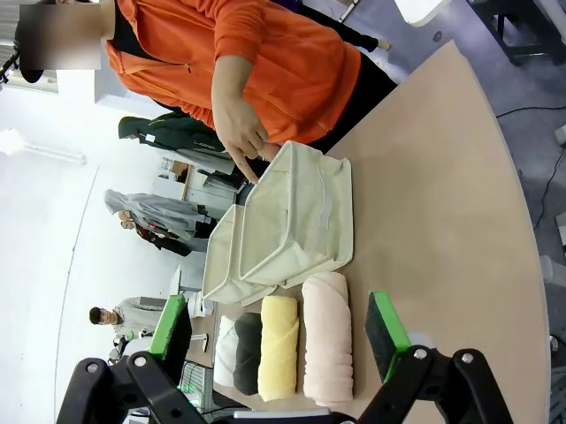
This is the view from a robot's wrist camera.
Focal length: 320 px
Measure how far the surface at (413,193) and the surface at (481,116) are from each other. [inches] 6.0 inches
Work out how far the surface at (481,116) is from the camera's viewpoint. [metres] 0.349 metres
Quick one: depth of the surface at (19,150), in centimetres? 419.9 centimetres
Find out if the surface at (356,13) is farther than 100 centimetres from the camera Yes
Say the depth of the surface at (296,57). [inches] 25.1 inches
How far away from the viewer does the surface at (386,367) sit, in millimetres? 105 millimetres
